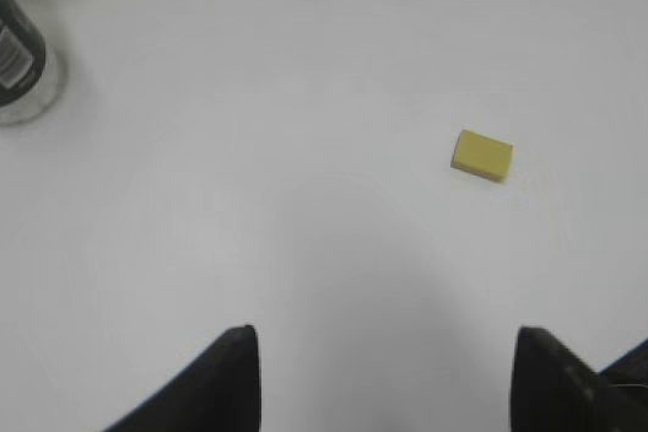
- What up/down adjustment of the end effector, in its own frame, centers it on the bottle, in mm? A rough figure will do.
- Looks like 30 millimetres up.
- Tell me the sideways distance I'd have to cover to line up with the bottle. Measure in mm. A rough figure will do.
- From here, 182 millimetres left.
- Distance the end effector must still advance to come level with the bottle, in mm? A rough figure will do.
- 212 millimetres ahead.
